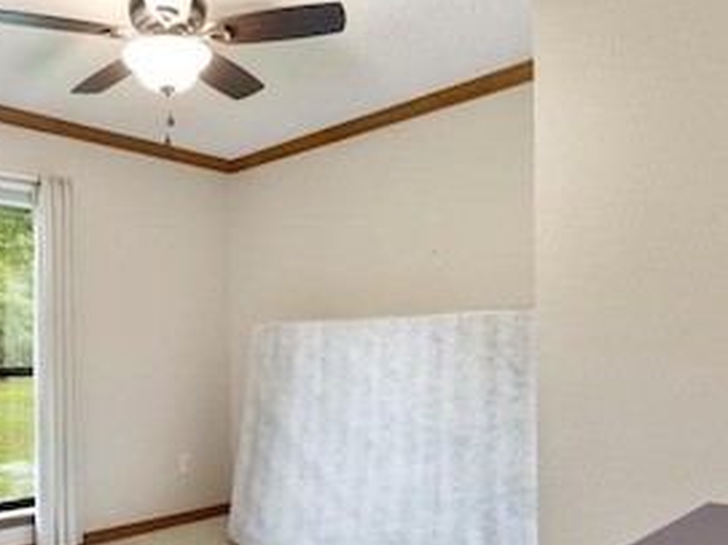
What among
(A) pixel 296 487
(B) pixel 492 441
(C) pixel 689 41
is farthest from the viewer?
(A) pixel 296 487

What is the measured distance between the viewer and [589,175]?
2590 mm

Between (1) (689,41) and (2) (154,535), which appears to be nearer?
(1) (689,41)

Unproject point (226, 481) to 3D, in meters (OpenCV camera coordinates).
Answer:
(-0.97, 1.48, 4.82)

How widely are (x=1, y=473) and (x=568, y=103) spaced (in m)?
3.27

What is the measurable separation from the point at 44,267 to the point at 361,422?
1942 mm

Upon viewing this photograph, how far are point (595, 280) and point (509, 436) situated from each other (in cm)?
103

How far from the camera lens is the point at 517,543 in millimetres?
3180

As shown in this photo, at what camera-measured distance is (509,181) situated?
3887mm

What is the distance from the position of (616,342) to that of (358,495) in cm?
172

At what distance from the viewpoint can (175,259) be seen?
15.2 ft

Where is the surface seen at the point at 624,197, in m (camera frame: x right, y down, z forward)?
(0.77, -0.22, 2.51)

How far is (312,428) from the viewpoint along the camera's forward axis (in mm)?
4001

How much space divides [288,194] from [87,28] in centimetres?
261

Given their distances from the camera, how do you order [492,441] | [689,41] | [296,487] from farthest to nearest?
1. [296,487]
2. [492,441]
3. [689,41]

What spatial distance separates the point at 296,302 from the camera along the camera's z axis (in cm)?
467

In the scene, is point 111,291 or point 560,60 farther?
point 111,291

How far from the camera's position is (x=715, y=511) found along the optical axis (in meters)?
1.82

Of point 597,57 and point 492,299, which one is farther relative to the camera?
point 492,299

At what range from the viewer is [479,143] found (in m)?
4.00

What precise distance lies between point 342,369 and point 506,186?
4.06ft

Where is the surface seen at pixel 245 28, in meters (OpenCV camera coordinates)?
(-0.40, -0.78, 2.37)

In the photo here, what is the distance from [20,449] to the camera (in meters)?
3.67
